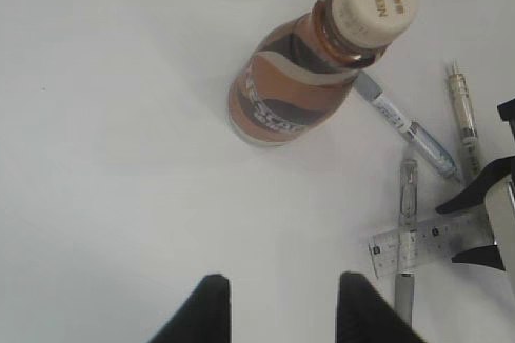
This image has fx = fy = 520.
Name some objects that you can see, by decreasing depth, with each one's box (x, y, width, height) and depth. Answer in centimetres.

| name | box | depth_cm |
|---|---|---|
| silver pen | [448, 61, 34, 122] | 41.5 |
| silver pen | [354, 72, 106, 110] | 39.2 |
| clear ruler | [369, 208, 125, 70] | 39.0 |
| silver pen | [395, 159, 22, 166] | 38.7 |

